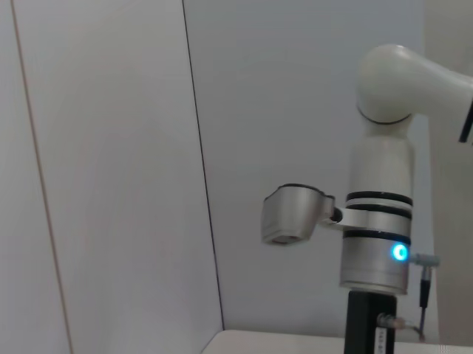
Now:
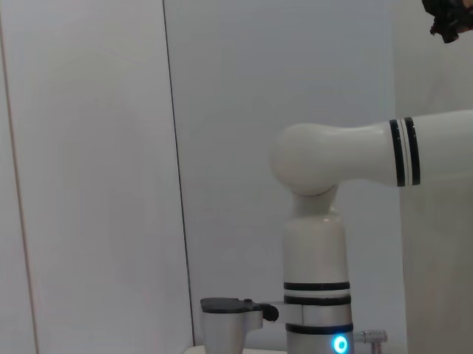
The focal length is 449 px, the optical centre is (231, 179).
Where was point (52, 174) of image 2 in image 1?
[76, 176]
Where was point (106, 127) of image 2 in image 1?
[128, 122]
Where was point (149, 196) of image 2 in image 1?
[174, 187]
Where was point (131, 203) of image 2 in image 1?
[157, 196]
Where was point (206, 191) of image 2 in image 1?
[230, 178]
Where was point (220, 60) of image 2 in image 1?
[241, 44]
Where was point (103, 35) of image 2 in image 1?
[120, 28]
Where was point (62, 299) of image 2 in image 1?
[93, 297]
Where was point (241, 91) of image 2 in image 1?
[263, 75]
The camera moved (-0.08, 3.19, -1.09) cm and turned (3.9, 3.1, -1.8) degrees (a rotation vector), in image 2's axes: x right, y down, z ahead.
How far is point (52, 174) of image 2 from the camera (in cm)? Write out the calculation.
Same point in image 1: (76, 176)
Lens distortion: small
With the camera's turn undone = (76, 176) rotated by (-3.9, -3.1, 1.8) degrees = (48, 201)
Shift in y = 201 - 174 = 27 px
Pixels from centre = 201 - 179 = 22 px
Depth = (focal length * move down - pixels from centre * move ahead) / shift = (449 * 3.19 - 22 * (-1.09)) / 27 = (1432.31 - (-23.98)) / 27 = 1456.29 / 27 = 53.9 cm
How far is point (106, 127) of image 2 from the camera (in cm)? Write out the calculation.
Same point in image 1: (128, 122)
Lens distortion: small
With the camera's turn undone = (128, 122) rotated by (-3.9, -3.1, 1.8) degrees = (104, 149)
Shift in y = 149 - 127 = 22 px
Pixels from centre = 149 - 179 = -30 px
Depth = (focal length * move down - pixels from centre * move ahead) / shift = (449 * 3.19 - (-30) * (-1.09)) / 22 = (1432.31 - 32.7) / 22 = 1399.61 / 22 = 63.6 cm
